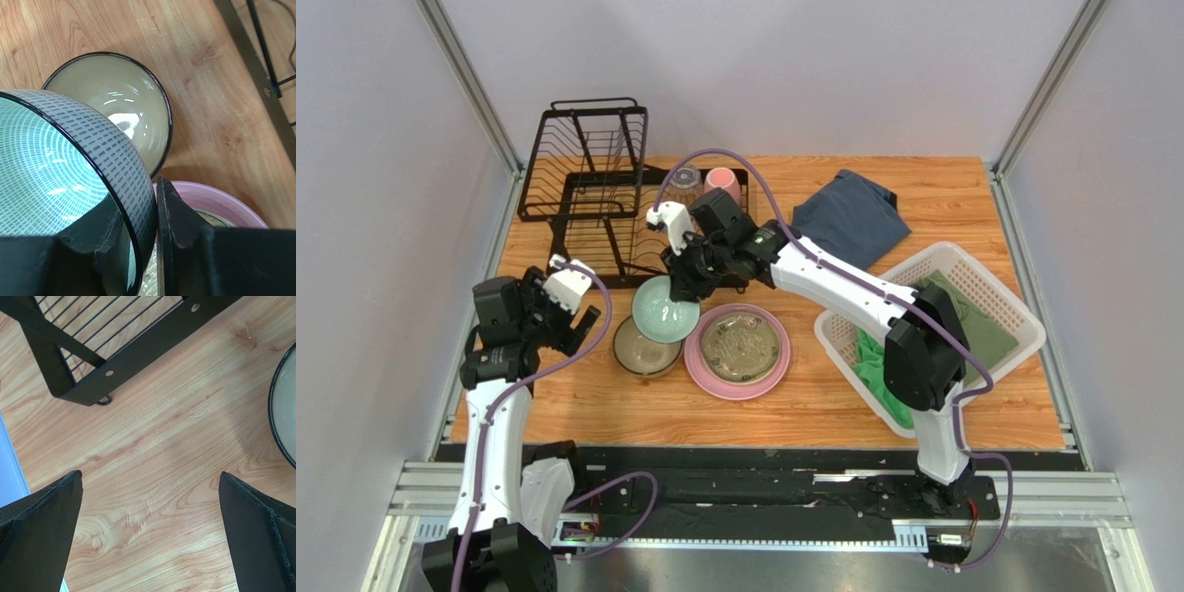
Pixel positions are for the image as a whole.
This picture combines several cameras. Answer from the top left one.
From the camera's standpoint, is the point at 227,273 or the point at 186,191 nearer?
the point at 227,273

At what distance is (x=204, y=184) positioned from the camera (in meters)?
0.30

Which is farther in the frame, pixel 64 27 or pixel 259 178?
pixel 64 27

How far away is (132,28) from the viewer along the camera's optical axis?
311mm

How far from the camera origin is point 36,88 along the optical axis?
0.34 m

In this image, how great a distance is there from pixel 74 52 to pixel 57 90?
82 millimetres

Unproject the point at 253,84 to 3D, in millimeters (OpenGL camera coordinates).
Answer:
(102, 61, -285)

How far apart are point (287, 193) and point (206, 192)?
0.260 ft

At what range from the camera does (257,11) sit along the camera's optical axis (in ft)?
0.93

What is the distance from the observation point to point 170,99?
30.3 cm

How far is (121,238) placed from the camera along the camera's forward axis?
88 mm

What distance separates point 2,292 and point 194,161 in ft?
0.91

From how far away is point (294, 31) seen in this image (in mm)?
276

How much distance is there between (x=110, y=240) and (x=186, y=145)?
23.5cm

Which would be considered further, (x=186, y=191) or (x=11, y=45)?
(x=11, y=45)

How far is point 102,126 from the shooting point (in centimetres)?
11.1

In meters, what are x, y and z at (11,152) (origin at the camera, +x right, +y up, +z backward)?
(-0.074, -0.002, -0.158)
